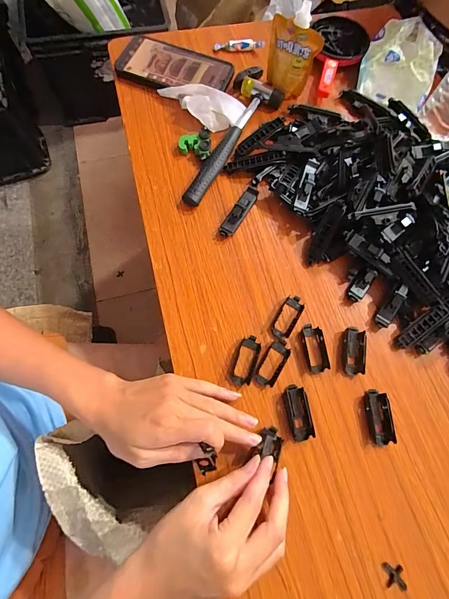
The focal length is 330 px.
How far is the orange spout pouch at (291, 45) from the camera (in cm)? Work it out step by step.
Edge pixels: (304, 2), (295, 99)
True size ≈ 12.8 cm
Size in pixels = √((304 − 295)² + (99 − 2)²) = 97 px
Distance from the camera = focal length × true size / size in pixels = 330 × 12.8 / 97 = 43.5 cm
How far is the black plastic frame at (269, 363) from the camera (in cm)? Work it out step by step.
Edge pixels: (283, 342), (259, 386)
True size ≈ 5.2 cm
Size in pixels = √((283 − 259)² + (386 − 342)²) = 50 px
Distance from the camera = focal length × true size / size in pixels = 330 × 5.2 / 50 = 34.3 cm
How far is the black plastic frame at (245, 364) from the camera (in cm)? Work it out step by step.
Edge pixels: (252, 335), (237, 386)
True size ≈ 5.6 cm
Size in pixels = √((252 − 237)² + (386 − 335)²) = 53 px
Distance from the camera = focal length × true size / size in pixels = 330 × 5.6 / 53 = 34.9 cm
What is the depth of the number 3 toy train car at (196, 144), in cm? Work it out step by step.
Edge pixels: (177, 144), (210, 144)
True size ≈ 4.4 cm
Size in pixels = 210 − 177 = 33 px
Distance from the camera = focal length × true size / size in pixels = 330 × 4.4 / 33 = 44.0 cm
